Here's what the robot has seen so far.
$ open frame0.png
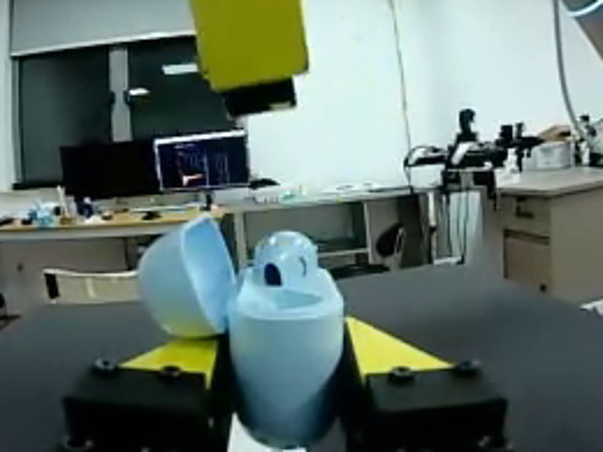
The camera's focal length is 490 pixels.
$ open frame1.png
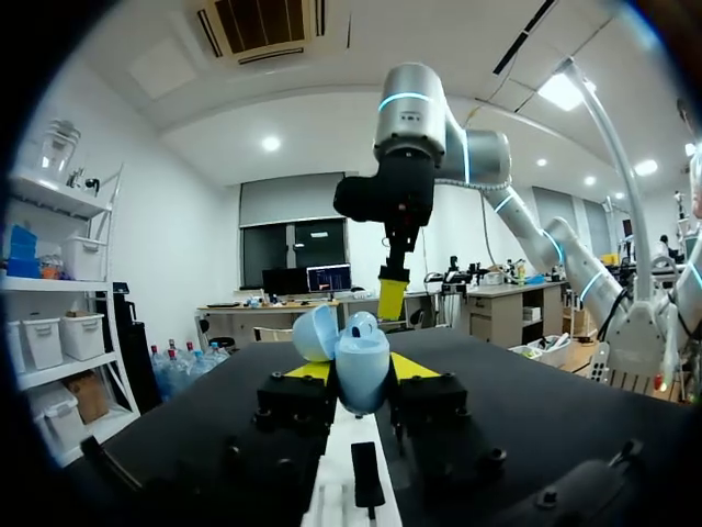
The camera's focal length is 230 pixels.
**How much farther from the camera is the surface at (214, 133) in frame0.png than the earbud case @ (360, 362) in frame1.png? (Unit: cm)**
267 centimeters

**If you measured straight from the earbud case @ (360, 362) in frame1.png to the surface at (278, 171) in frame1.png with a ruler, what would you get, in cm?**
322 centimeters

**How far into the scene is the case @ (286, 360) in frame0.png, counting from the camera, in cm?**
11 centimeters

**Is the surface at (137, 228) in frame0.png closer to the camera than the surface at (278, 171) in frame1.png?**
yes

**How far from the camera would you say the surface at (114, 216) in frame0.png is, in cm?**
237 centimeters

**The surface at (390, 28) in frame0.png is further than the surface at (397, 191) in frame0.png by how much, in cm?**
45 centimeters

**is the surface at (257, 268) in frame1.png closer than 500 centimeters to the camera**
yes

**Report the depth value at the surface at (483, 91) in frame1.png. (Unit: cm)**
141 centimeters

